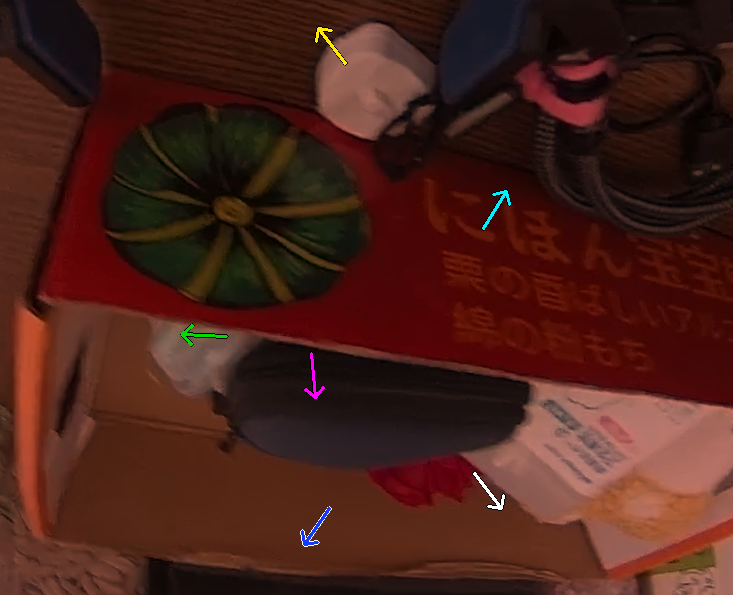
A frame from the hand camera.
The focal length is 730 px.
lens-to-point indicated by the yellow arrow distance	6.4 inches
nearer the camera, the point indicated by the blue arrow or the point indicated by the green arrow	the point indicated by the green arrow
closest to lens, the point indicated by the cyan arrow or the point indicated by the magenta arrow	the point indicated by the magenta arrow
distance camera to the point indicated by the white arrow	15.9 inches
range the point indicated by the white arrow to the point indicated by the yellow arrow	12.6 inches
